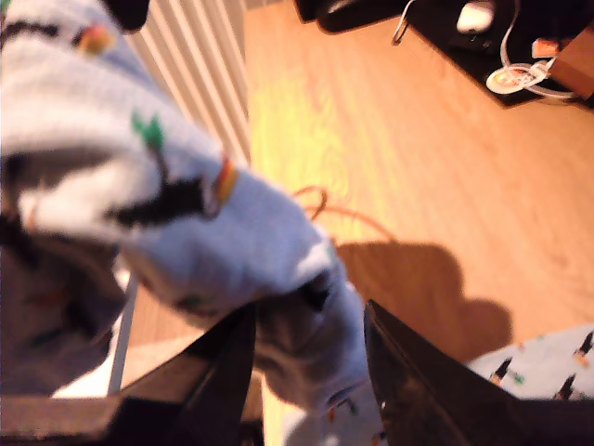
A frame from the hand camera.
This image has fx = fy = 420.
What's the range from the camera to the spot at pixel (471, 37)?
57.2 centimetres.

Estimate the distance from the camera to the spot at pixel (318, 158).
52.0 centimetres.

Which sits closer to the camera, the spot at pixel (152, 48) or the spot at pixel (19, 147), in this frame?
The spot at pixel (19, 147).

